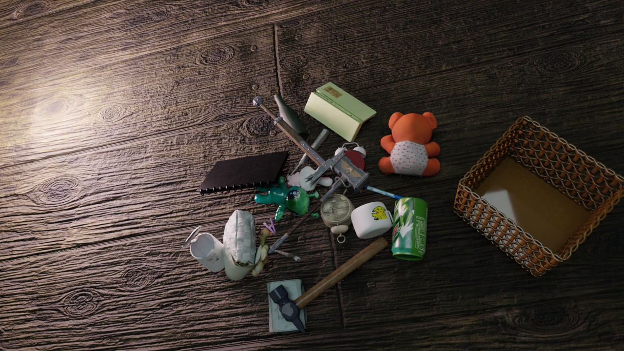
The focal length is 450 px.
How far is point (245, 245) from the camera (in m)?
1.131
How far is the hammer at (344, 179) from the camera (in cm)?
115.9
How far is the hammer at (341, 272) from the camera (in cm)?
111.7
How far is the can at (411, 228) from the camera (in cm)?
111.6
